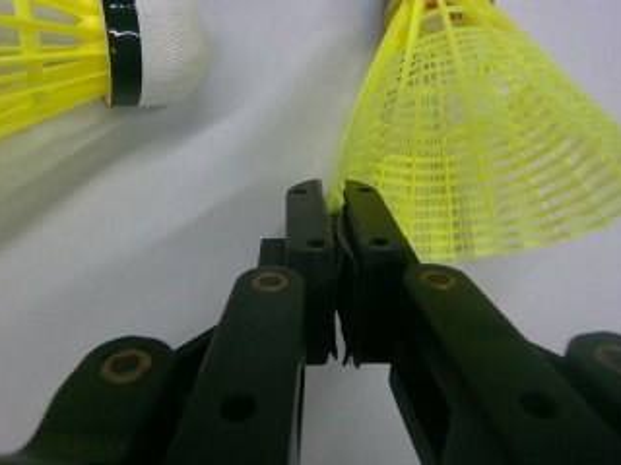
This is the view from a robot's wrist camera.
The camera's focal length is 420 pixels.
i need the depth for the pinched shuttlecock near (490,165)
3.8 inches
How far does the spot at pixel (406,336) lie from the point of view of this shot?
2.9 inches
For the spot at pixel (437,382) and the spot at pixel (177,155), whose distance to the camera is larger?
the spot at pixel (177,155)
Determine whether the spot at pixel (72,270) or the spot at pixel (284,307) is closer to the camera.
the spot at pixel (284,307)
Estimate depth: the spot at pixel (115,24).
3.2 inches
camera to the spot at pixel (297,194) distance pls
4.0 inches
